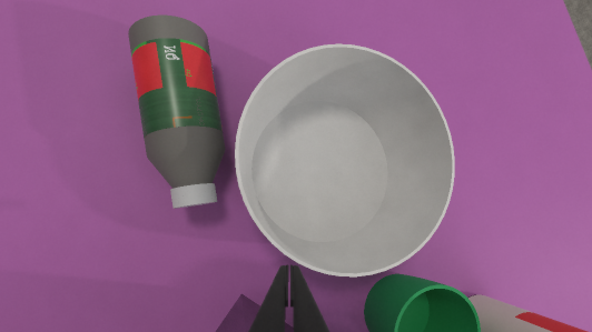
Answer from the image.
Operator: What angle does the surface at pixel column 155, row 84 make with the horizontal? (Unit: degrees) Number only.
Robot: 22
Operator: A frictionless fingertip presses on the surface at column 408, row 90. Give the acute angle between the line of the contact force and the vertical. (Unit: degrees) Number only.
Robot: 87
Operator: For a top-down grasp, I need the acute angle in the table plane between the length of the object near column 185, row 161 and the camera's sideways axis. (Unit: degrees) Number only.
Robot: 80
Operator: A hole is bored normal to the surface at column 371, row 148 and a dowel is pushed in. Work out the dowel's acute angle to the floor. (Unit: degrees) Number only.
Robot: 90
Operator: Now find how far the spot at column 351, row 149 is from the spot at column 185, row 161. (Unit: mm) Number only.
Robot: 142
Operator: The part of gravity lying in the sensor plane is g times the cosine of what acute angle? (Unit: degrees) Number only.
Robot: 74
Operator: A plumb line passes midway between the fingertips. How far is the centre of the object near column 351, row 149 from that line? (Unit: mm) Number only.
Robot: 80
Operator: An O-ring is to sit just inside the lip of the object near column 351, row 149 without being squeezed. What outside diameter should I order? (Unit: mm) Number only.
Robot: 148
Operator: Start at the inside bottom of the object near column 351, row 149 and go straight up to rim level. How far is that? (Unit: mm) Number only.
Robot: 62
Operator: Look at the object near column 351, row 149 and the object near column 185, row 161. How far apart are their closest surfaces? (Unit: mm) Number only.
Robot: 11
